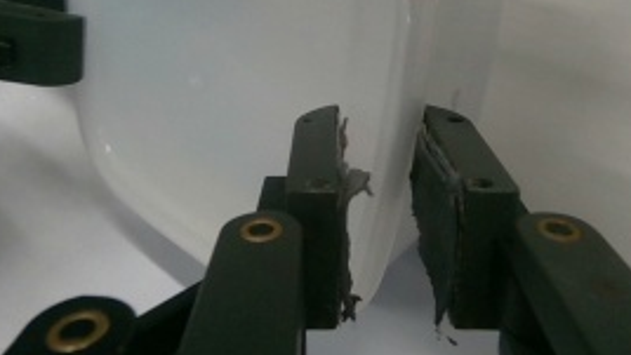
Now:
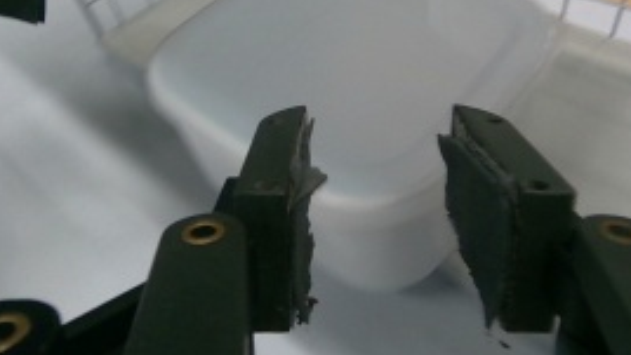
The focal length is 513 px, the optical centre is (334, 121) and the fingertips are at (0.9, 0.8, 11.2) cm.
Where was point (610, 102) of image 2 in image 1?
[630, 5]
